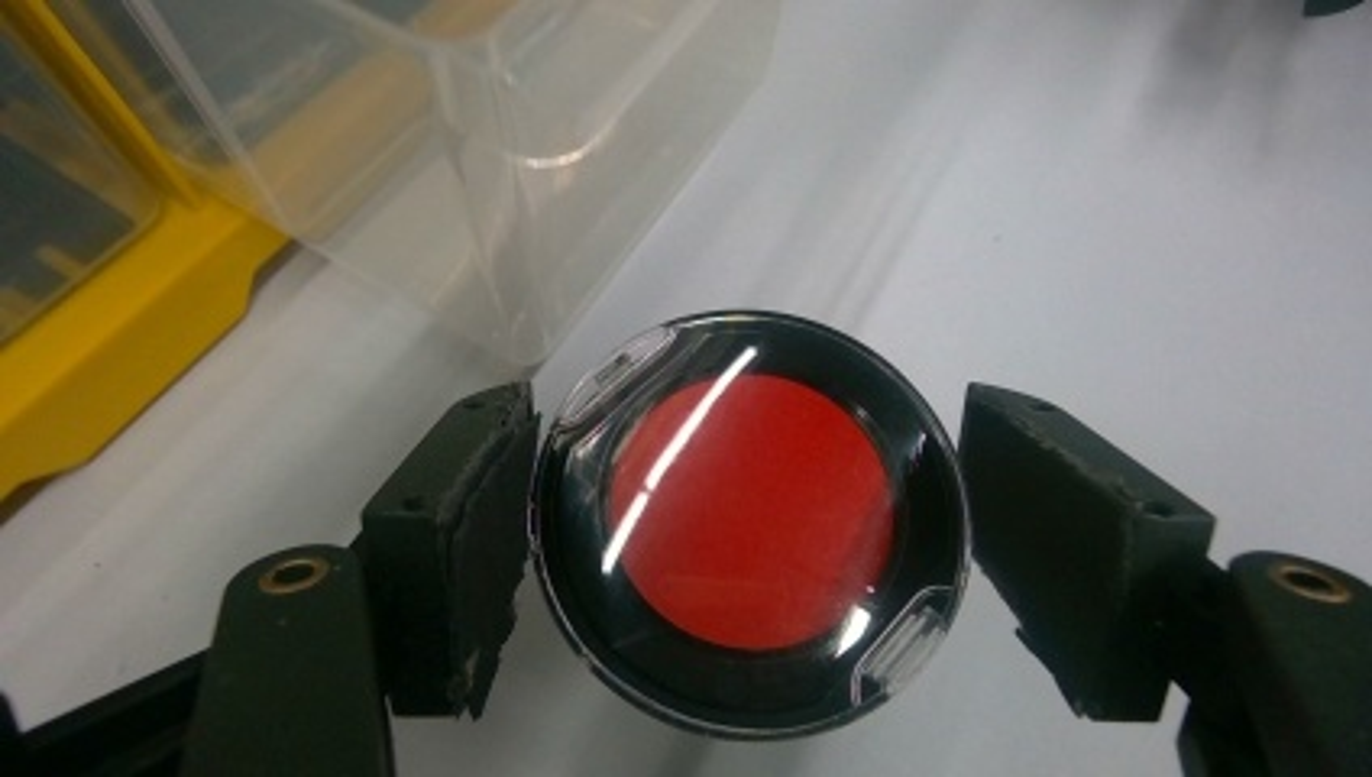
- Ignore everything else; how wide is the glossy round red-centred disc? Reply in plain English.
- Somewhere near 3 cm.
